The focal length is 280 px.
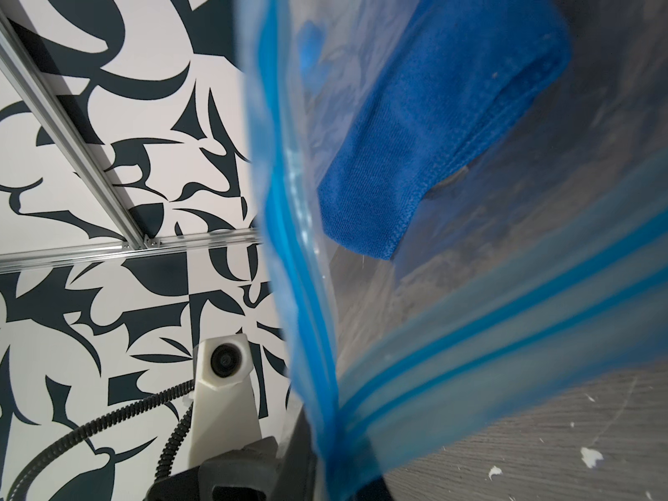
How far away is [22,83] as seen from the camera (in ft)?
1.318

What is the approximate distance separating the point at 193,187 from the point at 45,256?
419 mm

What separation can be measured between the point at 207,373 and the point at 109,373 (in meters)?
0.655

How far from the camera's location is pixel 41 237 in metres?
0.688

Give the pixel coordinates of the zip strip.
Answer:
[289,259]

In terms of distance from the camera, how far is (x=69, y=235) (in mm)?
707

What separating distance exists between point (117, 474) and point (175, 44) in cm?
77.2

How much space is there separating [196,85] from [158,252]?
469 millimetres

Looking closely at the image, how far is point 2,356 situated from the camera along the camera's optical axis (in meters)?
0.604

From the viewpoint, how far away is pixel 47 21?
381 millimetres

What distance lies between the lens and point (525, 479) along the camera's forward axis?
0.168 m

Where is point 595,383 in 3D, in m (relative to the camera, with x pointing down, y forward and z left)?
(0.056, 0.127, -0.119)

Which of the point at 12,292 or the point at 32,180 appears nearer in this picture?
the point at 32,180

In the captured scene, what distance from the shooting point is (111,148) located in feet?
1.821

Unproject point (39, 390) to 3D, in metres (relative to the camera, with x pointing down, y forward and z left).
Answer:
(0.280, 0.595, 0.634)

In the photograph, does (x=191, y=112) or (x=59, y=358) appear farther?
(x=59, y=358)

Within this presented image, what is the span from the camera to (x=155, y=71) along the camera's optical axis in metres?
0.465

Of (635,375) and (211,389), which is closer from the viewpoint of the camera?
(635,375)

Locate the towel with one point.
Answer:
(423,130)
